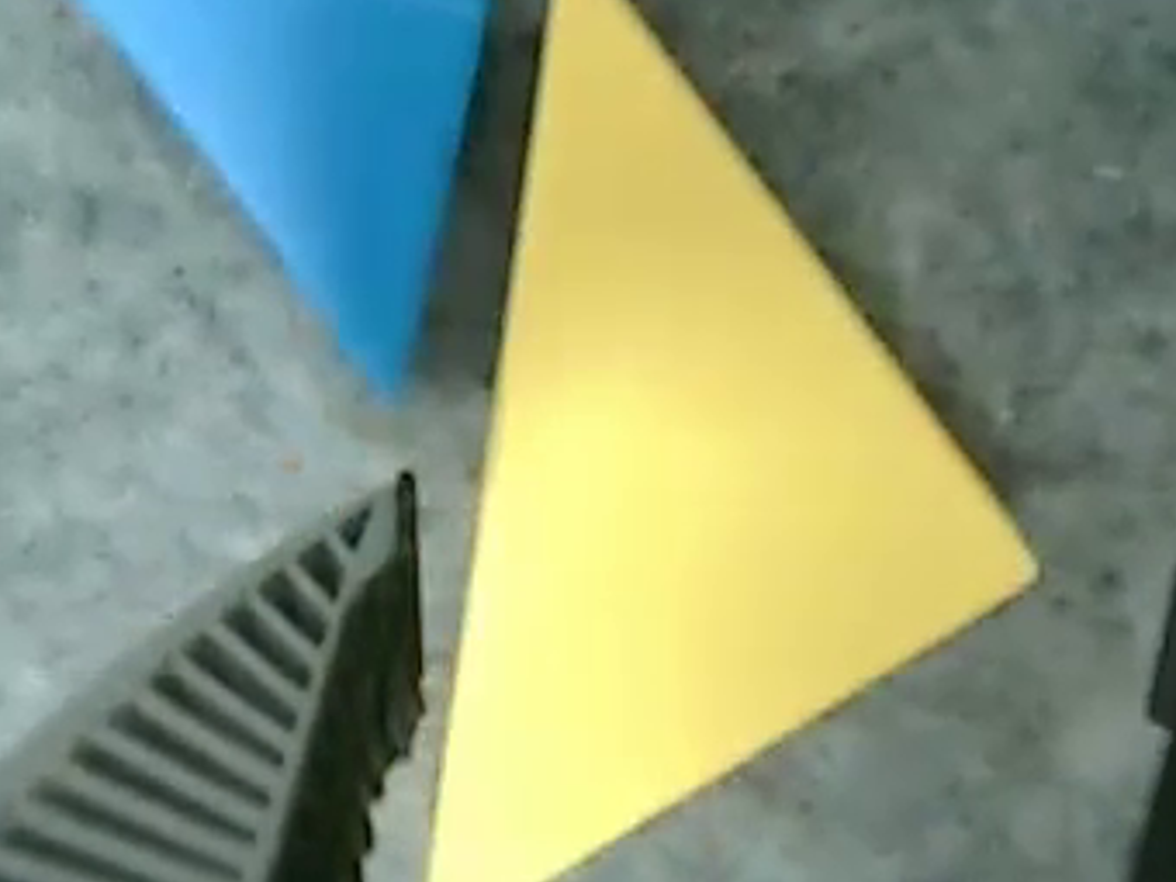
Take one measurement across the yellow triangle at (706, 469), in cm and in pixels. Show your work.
Physical span: about 4.3 cm
Opposite edges: (494, 440), (1004, 511)
Span in the image = sqrt((1004 - 494)^2 + (511 - 440)^2) = 515 px
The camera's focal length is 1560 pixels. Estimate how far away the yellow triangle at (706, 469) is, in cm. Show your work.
Depth = focal length * physical span / span in the image = 1560 * 4.3 / 515 = 13.0 cm
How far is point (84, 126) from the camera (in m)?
0.122
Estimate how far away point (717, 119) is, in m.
0.122
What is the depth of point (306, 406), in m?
0.131
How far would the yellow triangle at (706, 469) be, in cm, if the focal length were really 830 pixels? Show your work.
Depth = focal length * physical span / span in the image = 830 * 4.3 / 515 = 6.9 cm
